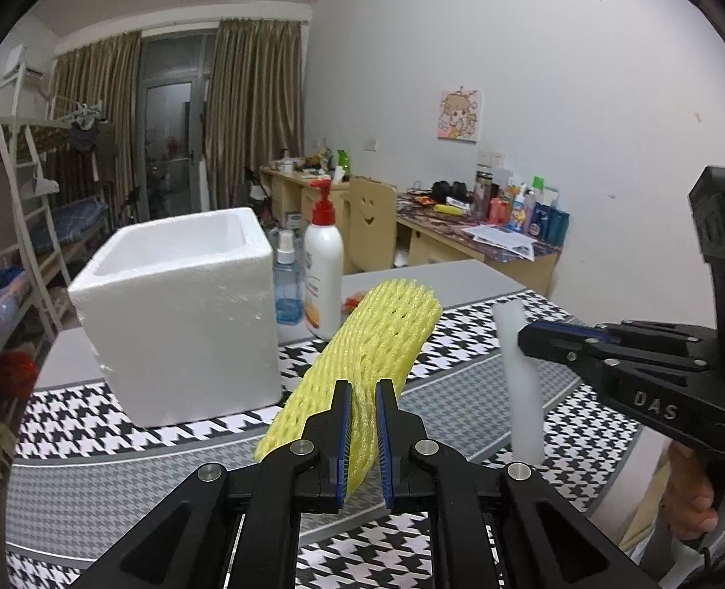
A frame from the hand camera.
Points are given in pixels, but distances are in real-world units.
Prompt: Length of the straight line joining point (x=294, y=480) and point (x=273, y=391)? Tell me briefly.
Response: Between point (x=294, y=480) and point (x=273, y=391), the distance is 22 cm.

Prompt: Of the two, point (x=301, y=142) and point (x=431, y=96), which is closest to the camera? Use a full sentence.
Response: Of point (x=301, y=142) and point (x=431, y=96), the camera is closer to point (x=431, y=96).

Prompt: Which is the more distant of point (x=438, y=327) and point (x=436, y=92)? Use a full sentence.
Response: As for point (x=438, y=327) and point (x=436, y=92), the farther away is point (x=436, y=92).

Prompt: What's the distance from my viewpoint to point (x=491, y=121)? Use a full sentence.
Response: Relative to the camera, point (x=491, y=121) sits at a depth of 122 cm.

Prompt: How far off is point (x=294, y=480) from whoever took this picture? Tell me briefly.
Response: Along the camera's viewing axis, point (x=294, y=480) is 7 cm out.

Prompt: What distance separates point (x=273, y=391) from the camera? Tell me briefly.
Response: By my estimate, point (x=273, y=391) is 27 cm from the camera.

